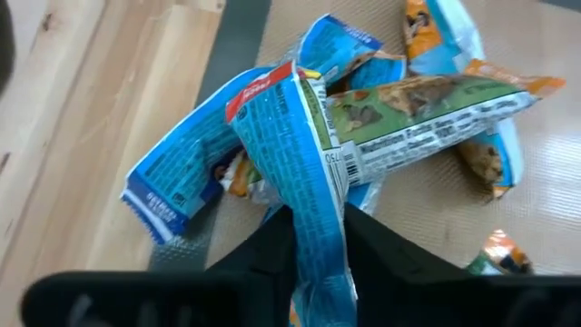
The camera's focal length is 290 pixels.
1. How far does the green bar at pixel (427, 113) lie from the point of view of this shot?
About 11.2cm from the camera.
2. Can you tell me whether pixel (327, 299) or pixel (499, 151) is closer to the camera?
Pixel (327, 299) sits closer.
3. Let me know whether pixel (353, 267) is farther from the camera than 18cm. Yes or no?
no
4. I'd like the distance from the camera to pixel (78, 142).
I'd estimate 13.9cm.
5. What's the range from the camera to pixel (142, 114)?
14.5cm or so.
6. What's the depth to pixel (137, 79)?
It's 14.9cm away.
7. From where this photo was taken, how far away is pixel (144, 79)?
Estimated at 14.9cm.
